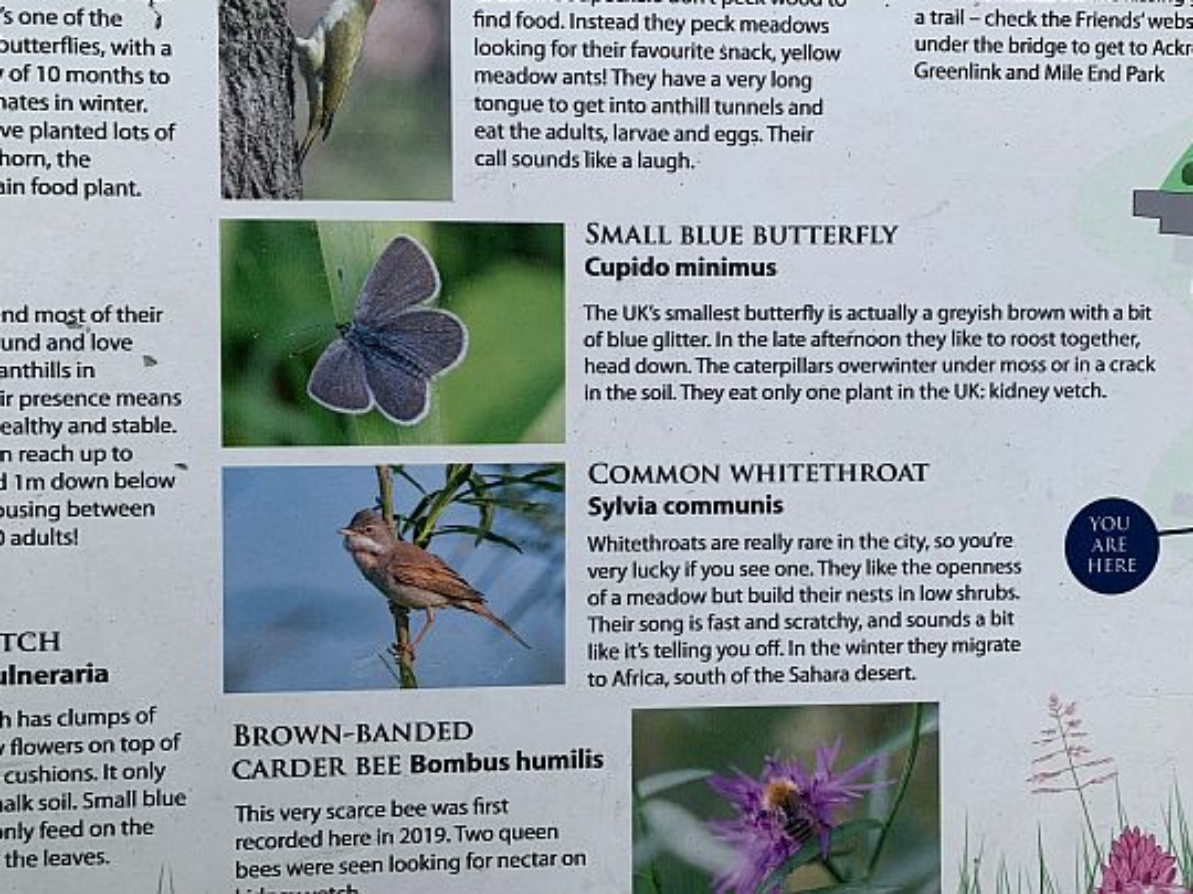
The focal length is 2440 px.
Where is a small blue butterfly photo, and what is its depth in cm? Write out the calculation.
Pixel: (389, 332)
Edge pixels: (222, 327), (562, 336)
Size in the image = √((562 − 222)² + (336 − 327)²) = 340 px
Real size ≈ 10.0 cm
Distance = focal length × real size ÷ size in the image = 2440 × 10.0 ÷ 340 = 71.8 cm
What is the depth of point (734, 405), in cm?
72.5
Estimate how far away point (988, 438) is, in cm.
73.4
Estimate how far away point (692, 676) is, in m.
0.73
